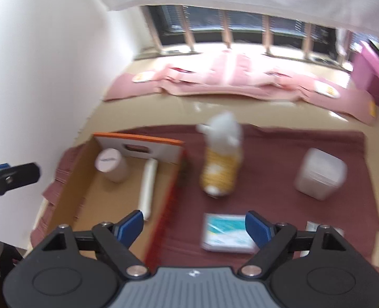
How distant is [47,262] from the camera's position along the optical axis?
0.156ft

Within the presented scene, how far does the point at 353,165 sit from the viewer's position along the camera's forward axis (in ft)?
0.96

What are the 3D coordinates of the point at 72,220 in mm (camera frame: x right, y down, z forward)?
(-258, 139, 354)

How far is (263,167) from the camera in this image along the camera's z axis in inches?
13.43

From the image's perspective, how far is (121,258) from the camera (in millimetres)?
60

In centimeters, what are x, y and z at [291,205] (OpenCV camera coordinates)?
(17.3, 8.4, 29.2)

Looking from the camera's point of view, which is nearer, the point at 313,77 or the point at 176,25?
the point at 313,77

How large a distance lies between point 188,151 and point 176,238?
0.17 metres

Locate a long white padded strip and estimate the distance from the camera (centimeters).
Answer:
[149, 186], 35.6 centimeters

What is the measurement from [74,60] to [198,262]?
618 mm

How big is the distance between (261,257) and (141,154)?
36.2 cm

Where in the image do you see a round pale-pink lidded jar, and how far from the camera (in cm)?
(111, 164), 36.1 cm

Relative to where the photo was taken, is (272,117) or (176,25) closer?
(272,117)

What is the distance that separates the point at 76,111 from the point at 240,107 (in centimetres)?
47.6

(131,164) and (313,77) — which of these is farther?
(313,77)

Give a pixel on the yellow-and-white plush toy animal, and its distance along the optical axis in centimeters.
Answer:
(220,158), 31.1 centimeters

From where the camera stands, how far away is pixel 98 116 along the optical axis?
56.6 centimetres

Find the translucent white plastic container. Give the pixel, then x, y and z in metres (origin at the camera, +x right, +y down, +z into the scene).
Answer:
(319,173), at (0.188, 0.025, 0.237)

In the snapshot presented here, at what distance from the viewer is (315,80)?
1.439 feet

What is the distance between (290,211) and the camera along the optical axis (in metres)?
0.29

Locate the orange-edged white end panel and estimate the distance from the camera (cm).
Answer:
[165, 151], 36.3 cm

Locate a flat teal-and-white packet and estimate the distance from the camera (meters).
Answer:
[228, 234], 0.271 meters

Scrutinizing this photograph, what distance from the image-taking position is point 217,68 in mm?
541
